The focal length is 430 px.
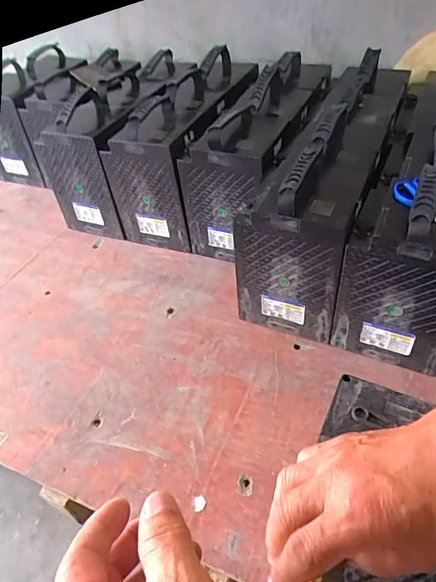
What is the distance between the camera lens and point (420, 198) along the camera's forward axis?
0.570 metres

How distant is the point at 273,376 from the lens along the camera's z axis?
2.446 ft

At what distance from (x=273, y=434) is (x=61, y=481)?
329mm

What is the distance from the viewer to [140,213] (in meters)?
0.964

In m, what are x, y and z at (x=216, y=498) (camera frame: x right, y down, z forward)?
(-0.002, 0.295, 0.617)

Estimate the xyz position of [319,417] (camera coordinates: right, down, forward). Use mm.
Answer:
(163, 203, 696)

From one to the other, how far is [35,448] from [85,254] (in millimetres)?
479

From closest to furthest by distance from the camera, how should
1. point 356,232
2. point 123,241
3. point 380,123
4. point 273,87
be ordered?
point 356,232 < point 380,123 < point 273,87 < point 123,241

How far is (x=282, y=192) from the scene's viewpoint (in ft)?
2.067

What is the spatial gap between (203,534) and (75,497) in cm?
19.7

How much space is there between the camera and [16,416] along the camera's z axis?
0.734m

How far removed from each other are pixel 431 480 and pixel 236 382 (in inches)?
19.66

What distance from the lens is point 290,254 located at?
66.9cm

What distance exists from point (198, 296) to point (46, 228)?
0.500 meters

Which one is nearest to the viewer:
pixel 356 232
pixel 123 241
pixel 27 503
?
pixel 356 232

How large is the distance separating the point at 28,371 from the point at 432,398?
0.705 meters

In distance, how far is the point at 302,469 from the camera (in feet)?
0.988

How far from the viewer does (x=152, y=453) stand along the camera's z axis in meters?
0.667

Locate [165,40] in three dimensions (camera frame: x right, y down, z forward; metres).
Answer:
(-0.150, -0.716, 1.242)

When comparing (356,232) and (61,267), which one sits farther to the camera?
(61,267)

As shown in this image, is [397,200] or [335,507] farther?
[397,200]

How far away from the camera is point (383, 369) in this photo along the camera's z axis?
2.419ft

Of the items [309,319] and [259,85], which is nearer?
[309,319]
